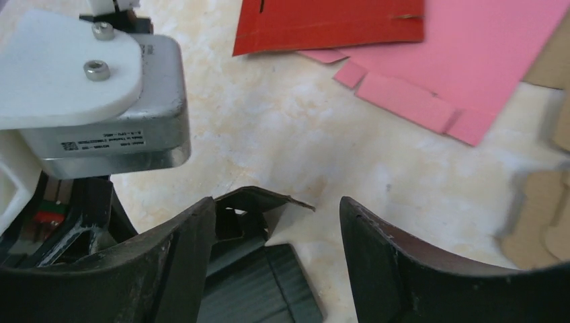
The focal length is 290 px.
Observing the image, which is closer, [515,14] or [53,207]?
[53,207]

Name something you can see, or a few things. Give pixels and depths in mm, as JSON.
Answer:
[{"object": "box", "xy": [259, 202], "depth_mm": 204}]

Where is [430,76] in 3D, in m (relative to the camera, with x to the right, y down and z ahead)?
(0.117, -0.070, 0.232)

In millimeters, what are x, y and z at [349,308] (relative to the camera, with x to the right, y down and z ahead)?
(47, 105, 210)

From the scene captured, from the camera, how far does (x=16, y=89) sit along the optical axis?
0.215ft

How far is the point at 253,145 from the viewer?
27.4 cm

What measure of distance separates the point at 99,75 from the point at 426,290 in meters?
0.091

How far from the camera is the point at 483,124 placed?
208 mm

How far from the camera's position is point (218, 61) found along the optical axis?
0.316 metres

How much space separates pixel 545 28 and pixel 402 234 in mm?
223

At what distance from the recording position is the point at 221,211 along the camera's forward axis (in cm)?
19.5

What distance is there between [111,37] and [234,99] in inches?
8.55

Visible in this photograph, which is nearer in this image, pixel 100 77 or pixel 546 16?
pixel 100 77

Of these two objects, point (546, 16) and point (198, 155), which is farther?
point (198, 155)

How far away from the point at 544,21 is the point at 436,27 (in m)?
0.070

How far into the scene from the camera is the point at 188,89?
12.59 inches

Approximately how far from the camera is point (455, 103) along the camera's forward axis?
8.66 inches

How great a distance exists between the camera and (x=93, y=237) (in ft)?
0.348
